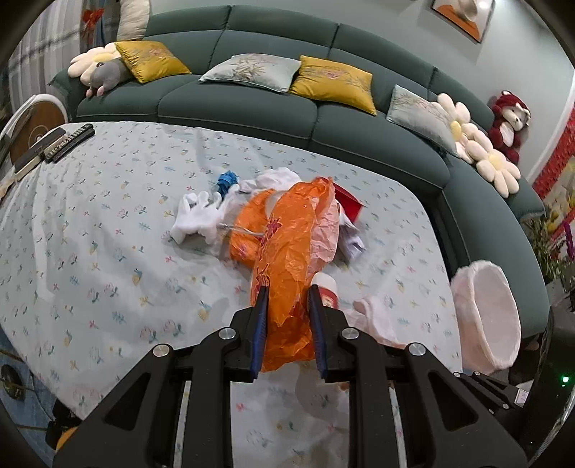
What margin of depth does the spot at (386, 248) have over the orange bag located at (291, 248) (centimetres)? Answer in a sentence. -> The extra depth of the spot at (386, 248) over the orange bag located at (291, 248) is 22.8 cm.
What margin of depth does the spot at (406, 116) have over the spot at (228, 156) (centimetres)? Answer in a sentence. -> The extra depth of the spot at (406, 116) over the spot at (228, 156) is 49.1 cm.
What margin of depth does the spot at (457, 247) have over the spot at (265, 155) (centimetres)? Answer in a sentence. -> The extra depth of the spot at (457, 247) over the spot at (265, 155) is 26.9 cm.
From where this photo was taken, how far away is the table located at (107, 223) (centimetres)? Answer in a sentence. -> Looking through the camera, the table located at (107, 223) is about 25.1 cm away.
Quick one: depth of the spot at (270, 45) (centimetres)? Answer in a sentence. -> In this image, the depth of the spot at (270, 45) is roughly 98.3 cm.
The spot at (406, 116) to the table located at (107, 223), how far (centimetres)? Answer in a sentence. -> The 3D distance between the spot at (406, 116) and the table located at (107, 223) comes to 124.1 cm.
